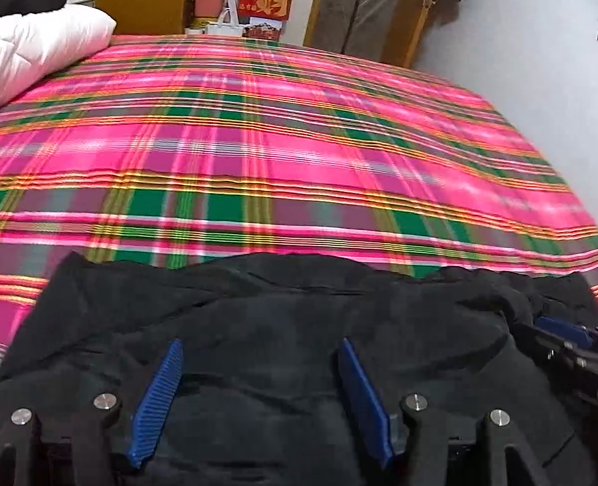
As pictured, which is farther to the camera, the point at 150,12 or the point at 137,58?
the point at 150,12

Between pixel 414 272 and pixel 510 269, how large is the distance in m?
0.177

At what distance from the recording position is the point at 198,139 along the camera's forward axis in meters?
0.347

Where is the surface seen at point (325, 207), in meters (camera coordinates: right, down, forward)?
(0.027, -0.036, 0.310)

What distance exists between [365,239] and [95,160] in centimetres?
30.5

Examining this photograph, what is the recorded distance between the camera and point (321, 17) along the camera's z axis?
7.277 feet

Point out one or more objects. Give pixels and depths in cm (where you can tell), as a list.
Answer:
- pink plaid bed [263,143]: 36.9 cm
- black padded jacket [273,312]

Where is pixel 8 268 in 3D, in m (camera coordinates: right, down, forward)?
(-0.245, 0.018, 0.171)

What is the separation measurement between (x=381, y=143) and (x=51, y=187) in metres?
0.458

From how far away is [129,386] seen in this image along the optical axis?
0.232 feet

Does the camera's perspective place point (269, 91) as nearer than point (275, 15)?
Yes

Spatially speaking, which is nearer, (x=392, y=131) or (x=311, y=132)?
(x=311, y=132)

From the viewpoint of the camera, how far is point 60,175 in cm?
25.3

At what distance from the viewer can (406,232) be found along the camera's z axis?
316 mm

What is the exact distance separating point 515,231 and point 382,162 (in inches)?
9.82

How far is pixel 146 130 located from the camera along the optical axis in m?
0.340

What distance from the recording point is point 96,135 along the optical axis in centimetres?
31.5

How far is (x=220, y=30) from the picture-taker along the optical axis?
1693 mm
